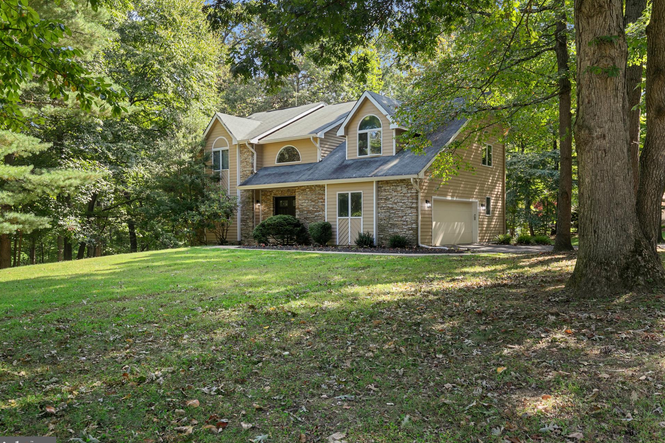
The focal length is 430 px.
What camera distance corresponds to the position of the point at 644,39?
26.2 ft

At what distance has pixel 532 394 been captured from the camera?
11.1 ft

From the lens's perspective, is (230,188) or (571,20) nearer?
(571,20)

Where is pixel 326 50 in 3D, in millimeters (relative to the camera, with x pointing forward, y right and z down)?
(7630, -113, -3057)

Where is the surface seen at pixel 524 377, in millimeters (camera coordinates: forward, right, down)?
(3687, 1672, 1356)

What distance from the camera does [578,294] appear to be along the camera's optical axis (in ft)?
18.4

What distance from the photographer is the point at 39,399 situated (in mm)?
3529

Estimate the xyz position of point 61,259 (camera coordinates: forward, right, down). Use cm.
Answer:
(2782, -1773, 250)

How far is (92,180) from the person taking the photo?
15633 mm

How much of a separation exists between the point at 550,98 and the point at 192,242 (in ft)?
59.3

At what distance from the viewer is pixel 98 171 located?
1639 cm

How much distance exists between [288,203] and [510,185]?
41.8 feet

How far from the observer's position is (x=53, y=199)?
1823 centimetres

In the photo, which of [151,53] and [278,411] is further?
[151,53]

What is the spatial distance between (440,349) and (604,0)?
191 inches

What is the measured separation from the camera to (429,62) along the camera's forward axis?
2094cm

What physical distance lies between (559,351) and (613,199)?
8.20ft

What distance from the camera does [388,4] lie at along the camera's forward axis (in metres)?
7.27

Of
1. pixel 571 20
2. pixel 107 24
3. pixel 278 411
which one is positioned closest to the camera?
pixel 278 411

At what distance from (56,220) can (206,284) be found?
13.0 metres

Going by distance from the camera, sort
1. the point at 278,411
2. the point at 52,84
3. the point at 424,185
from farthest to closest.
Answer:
1. the point at 424,185
2. the point at 52,84
3. the point at 278,411

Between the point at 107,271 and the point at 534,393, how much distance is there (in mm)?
11023

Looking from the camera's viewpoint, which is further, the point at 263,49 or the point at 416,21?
the point at 416,21
